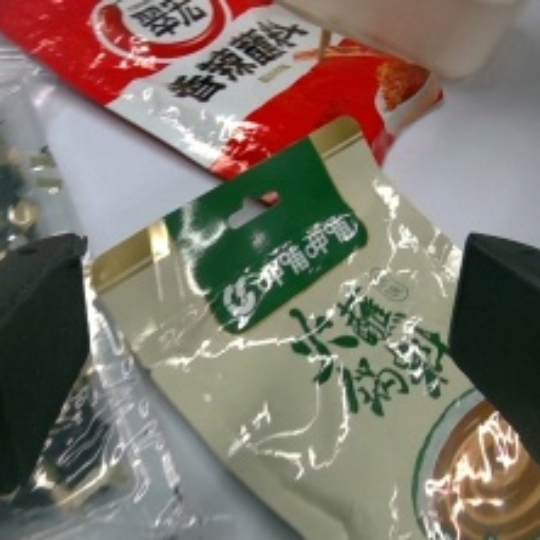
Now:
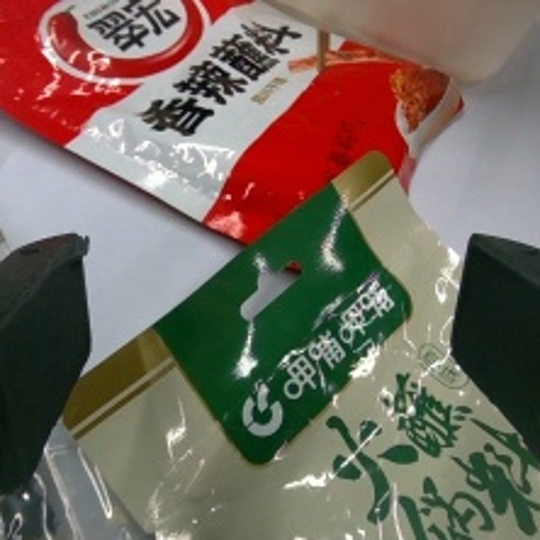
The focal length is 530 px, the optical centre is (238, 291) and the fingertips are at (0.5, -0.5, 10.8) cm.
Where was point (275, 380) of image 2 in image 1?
[250, 275]
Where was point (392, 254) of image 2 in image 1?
[356, 196]
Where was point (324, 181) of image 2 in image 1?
[303, 135]
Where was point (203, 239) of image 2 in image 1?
[208, 181]
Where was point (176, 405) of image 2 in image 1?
[174, 280]
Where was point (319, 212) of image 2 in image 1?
[295, 157]
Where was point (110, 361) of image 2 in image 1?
[129, 240]
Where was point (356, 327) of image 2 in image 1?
[319, 246]
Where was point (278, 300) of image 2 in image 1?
[258, 218]
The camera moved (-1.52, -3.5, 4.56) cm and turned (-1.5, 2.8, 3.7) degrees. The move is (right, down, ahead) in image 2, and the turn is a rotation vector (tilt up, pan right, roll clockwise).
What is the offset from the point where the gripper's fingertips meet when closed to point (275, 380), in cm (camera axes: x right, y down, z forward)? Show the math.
Same point in image 1: (250, 275)
Lens distortion: small
With the camera's turn undone = (250, 275) rotated by (1.5, -2.8, -3.7) degrees = (223, 261)
Shift in y = 261 - 380 = -119 px
Pixels from centre = 261 - 291 = -30 px
Depth = (focal length * move down - pixels from centre * move ahead) / shift = (530 * (-3.5) - (-30) * 4.56) / (-119) = (-1855 - (-136.8)) / (-119) = -1718.2 / (-119) = 14.4 cm
Right of the camera = (x - centre x) * depth / focal length = (275 - 238) * 14.4 / 530 = 1.0 cm
Down from the camera = (y - centre y) * depth / focal length = (380 - 291) * 14.4 / 530 = 2.4 cm
From the fingertips = (right, down, depth) - fingertips = (1.0, 2.4, 14.4) - (0.5, -0.5, 10.8) = (0.5, 2.9, 3.6) cm
Between the fingers? no
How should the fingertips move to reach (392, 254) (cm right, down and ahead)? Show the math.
Same point in image 1: (356, 196)
Lens distortion: small
With the camera's turn undone = (356, 196) rotated by (1.5, -2.8, -3.7) degrees = (323, 176)
Shift in y = 176 - 254 = -78 px
Pixels from centre = 176 - 291 = -115 px
Depth = (focal length * move down - pixels from centre * move ahead) / shift = (530 * (-3.5) - (-115) * 4.56) / (-78) = (-1855 - (-524.4)) / (-78) = -1330.6 / (-78) = 17.1 cm
Right of the camera = (x - centre x) * depth / focal length = (392 - 238) * 17.1 / 530 = 5.0 cm
Down from the camera = (y - centre y) * depth / focal length = (254 - 291) * 17.1 / 530 = -1.2 cm
From the fingertips = (right, down, depth) - fingertips = (5.0, -1.2, 17.1) - (0.5, -0.5, 10.8) = (4.5, -0.7, 6.3) cm
Between the fingers? no
